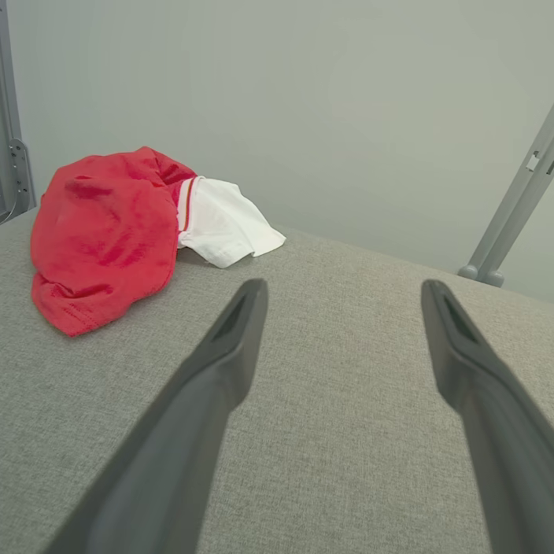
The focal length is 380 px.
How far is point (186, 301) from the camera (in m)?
0.307
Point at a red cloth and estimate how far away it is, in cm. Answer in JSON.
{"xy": [106, 221], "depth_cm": 30.8}
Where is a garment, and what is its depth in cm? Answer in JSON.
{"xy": [225, 230], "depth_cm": 36.3}
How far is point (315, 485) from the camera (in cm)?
21.8
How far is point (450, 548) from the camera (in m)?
0.209
